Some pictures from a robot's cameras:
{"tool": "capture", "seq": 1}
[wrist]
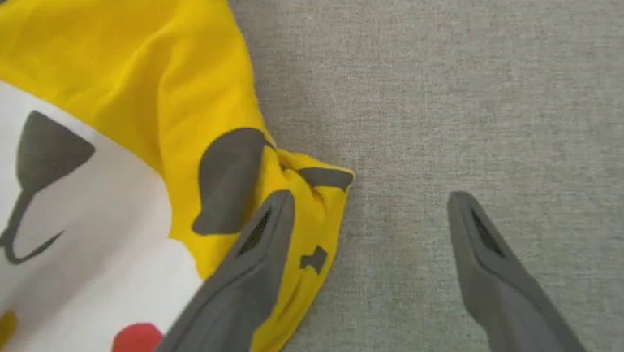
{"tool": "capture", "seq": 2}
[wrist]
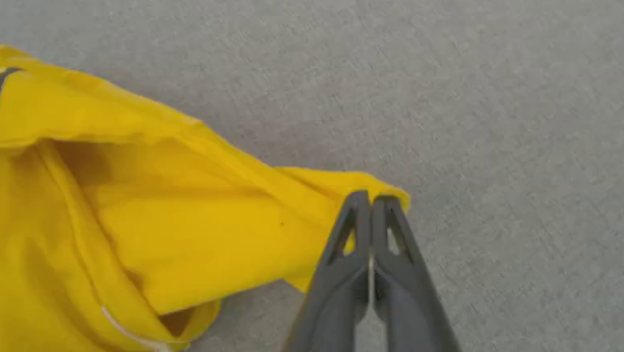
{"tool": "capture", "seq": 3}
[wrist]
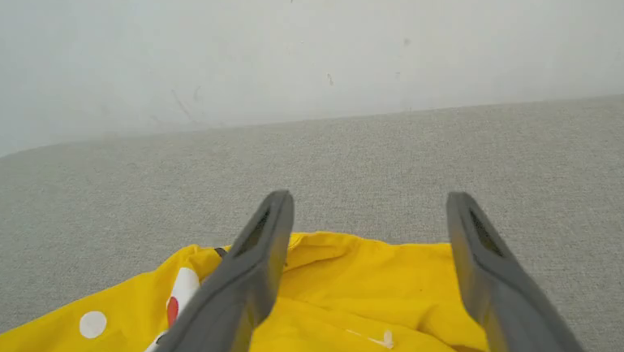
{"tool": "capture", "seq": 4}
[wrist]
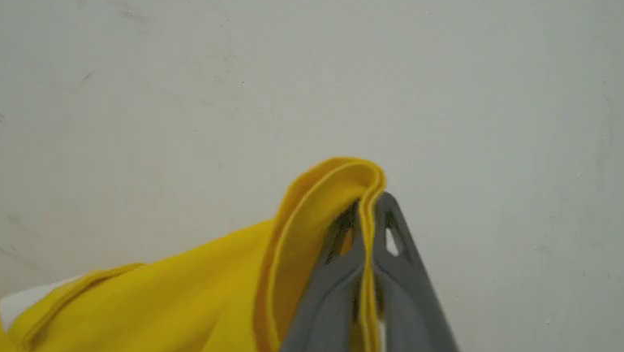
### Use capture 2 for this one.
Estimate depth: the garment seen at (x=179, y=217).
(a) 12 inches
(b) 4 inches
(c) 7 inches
c

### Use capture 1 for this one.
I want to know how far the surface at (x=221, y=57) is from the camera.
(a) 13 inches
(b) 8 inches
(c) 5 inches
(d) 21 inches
c

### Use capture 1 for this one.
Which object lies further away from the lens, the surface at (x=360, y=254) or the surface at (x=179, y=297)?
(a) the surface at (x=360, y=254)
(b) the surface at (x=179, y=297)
a

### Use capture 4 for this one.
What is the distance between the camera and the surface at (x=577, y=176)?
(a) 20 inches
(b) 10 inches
b

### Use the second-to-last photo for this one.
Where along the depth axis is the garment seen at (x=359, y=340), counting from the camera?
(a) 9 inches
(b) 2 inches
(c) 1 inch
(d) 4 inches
a

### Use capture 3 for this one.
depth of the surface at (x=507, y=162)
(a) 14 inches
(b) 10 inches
a

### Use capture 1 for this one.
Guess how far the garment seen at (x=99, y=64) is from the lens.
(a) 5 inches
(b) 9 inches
a

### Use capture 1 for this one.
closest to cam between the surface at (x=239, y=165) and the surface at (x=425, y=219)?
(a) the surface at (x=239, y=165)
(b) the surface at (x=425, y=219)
a

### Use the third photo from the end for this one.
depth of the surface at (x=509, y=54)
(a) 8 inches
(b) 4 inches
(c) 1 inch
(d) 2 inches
a

